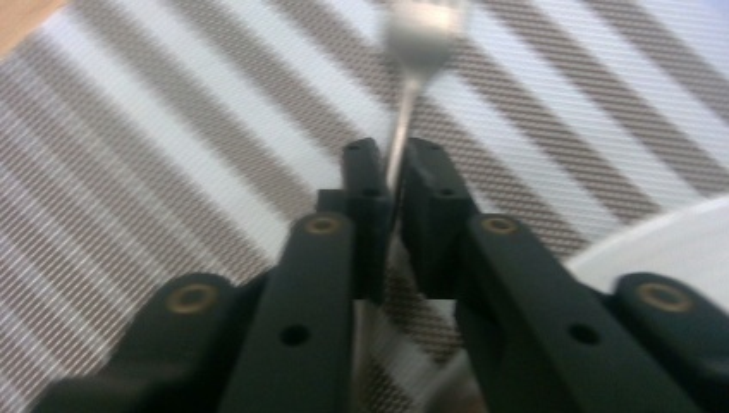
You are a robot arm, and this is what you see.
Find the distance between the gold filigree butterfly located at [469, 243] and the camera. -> no gold filigree butterfly in view
